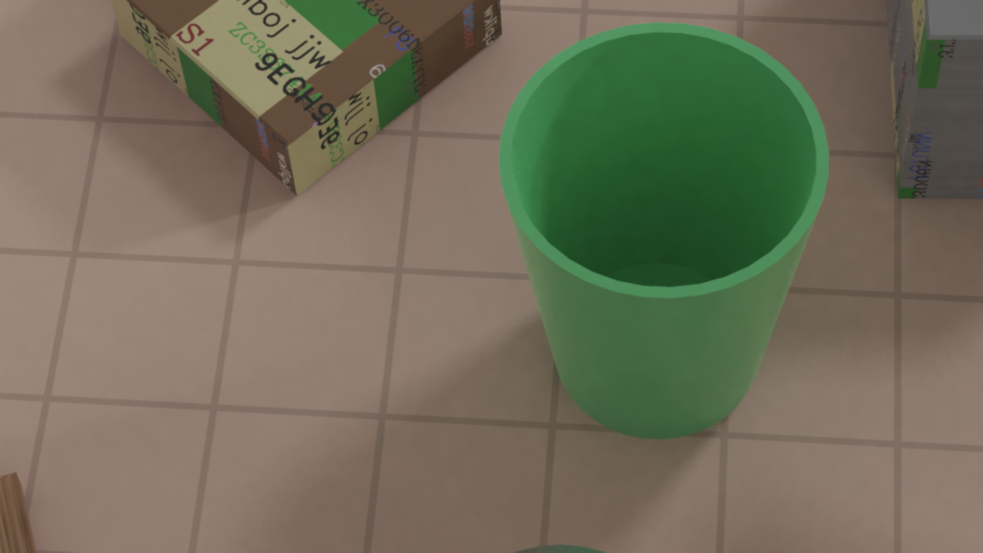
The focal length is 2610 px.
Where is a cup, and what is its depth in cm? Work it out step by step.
Pixel: (663, 207)
Opposite edges: (499, 166), (792, 278)
Size in the image = sqrt((792 - 499)^2 + (278 - 166)^2) = 314 px
Real size ≈ 7.6 cm
Depth = focal length * real size / size in the image = 2610 * 7.6 / 314 = 63.2 cm
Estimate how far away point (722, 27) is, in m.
0.765
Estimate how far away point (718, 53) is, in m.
0.649
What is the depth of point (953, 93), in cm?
68.7
